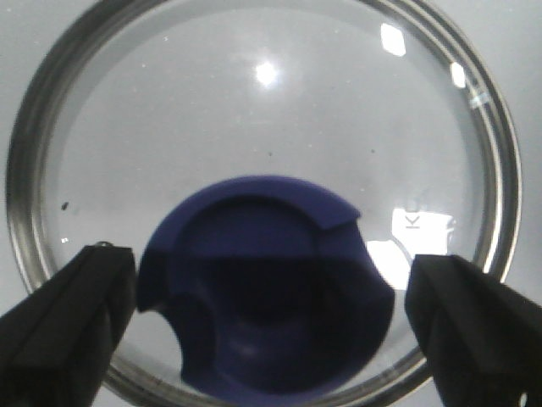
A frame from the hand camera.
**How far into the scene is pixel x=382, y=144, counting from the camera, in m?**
0.147 m

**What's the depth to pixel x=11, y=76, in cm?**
13.9 cm

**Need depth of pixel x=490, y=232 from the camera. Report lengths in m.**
0.154 m

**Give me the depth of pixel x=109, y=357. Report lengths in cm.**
8.4 cm

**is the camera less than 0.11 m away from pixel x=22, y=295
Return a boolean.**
False

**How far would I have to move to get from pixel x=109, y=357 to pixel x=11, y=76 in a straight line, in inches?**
4.1 in

